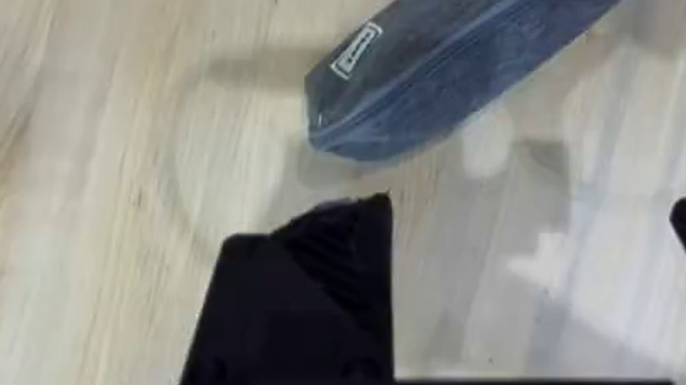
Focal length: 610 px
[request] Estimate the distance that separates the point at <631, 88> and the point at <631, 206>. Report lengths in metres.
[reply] Best guess: 0.082 m.
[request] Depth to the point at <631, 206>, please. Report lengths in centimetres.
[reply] Close to 41.6 cm.
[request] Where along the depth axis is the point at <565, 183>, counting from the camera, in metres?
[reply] 0.416 m or so.
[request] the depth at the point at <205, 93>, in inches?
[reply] I'd estimate 16.4 in.
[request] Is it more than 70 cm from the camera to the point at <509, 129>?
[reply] No
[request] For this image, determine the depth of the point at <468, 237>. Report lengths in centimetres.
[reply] Its depth is about 42.1 cm.
